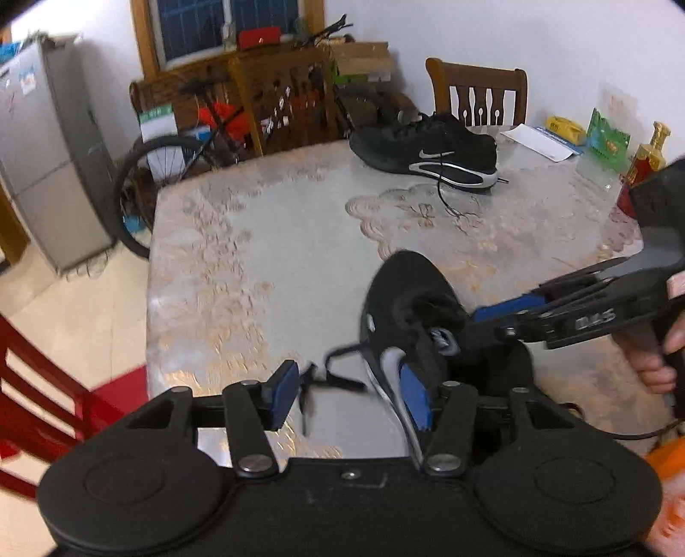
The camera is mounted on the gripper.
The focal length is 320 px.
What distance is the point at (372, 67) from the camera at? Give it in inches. 58.5 in, roughly.
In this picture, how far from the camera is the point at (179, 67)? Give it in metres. 1.466 m.
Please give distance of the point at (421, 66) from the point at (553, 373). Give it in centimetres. Roughly 175.3 cm in a straight line.
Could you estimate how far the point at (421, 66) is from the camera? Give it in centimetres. Approximately 140.7 cm.
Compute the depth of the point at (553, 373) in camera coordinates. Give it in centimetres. 30.2 cm from the camera.
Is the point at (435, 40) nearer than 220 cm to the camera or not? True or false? true
